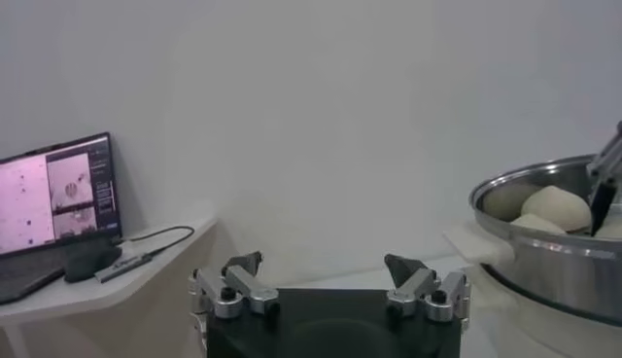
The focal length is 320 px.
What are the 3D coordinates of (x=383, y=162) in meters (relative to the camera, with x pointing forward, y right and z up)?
(0.695, 0.154, 0.037)

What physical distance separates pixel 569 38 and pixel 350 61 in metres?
0.415

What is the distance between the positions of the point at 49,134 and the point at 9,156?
0.135 m

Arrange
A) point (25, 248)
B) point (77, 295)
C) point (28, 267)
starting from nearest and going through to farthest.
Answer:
point (77, 295), point (28, 267), point (25, 248)

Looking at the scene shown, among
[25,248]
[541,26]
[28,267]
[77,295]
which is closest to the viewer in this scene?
[77,295]

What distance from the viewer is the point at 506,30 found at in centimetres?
61.8

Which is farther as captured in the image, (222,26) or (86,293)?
(222,26)

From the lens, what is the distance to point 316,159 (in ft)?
2.343

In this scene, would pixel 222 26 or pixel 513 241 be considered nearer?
pixel 513 241

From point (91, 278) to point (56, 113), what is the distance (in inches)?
20.10

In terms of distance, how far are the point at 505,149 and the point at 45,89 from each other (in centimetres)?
107.9

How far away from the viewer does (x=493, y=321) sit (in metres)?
0.489

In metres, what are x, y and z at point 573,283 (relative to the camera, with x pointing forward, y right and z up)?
(0.272, 0.225, -0.089)

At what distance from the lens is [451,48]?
2.095ft

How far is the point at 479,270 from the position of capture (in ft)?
1.294

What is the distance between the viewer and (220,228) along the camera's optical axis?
773 mm

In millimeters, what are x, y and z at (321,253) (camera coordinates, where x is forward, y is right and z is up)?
(748, 20, -171)

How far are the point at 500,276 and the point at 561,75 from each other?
0.493m

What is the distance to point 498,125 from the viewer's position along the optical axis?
648mm

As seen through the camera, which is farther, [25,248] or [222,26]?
[25,248]

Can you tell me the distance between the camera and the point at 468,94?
0.647 metres

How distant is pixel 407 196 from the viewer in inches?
27.55

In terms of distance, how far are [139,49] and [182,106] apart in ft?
0.537
